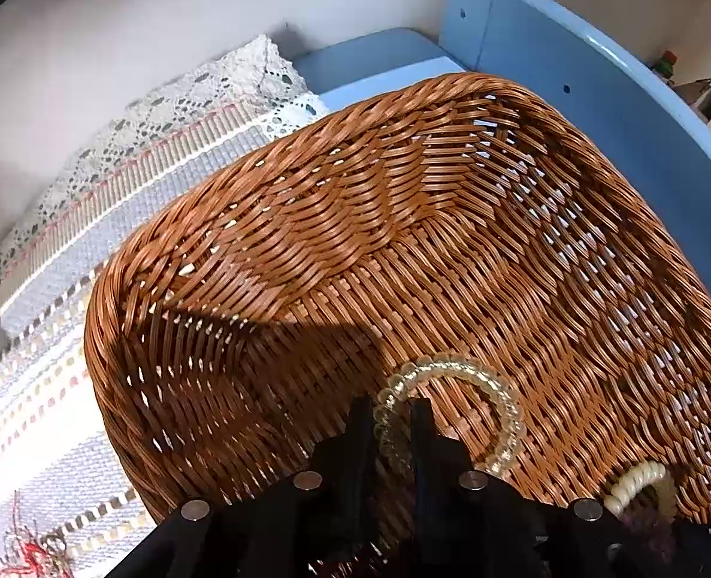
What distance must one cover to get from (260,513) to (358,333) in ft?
0.302

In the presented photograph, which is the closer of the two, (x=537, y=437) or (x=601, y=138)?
(x=537, y=437)

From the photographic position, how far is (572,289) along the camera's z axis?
13.8 centimetres

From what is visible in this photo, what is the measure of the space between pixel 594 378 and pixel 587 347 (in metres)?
0.015

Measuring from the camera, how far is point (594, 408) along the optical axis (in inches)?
5.13

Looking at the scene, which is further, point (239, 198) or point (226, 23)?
point (226, 23)

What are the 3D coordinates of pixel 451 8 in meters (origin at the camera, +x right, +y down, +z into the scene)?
(0.062, -0.205, 0.203)

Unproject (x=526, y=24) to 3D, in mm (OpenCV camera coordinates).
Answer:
(95, -160, 160)

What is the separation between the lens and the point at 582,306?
136 millimetres

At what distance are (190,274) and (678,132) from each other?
21.9cm

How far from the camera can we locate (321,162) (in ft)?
0.397

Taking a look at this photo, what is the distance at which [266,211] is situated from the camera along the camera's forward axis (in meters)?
0.124

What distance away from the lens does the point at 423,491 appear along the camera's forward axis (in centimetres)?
7.4

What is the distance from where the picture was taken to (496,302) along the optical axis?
0.493 ft

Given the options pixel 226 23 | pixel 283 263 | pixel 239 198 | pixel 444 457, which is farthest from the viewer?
pixel 226 23

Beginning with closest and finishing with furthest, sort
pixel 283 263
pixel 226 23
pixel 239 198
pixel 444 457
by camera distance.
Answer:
pixel 444 457, pixel 239 198, pixel 283 263, pixel 226 23

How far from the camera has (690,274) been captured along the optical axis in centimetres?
9.8

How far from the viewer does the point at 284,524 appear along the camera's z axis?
61 mm

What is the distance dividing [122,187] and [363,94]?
17.0 cm

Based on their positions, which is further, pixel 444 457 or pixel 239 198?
pixel 239 198

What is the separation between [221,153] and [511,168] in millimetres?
164

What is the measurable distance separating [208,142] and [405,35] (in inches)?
7.02

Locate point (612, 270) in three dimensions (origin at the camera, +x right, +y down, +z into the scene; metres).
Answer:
(0.102, -0.009, 0.121)
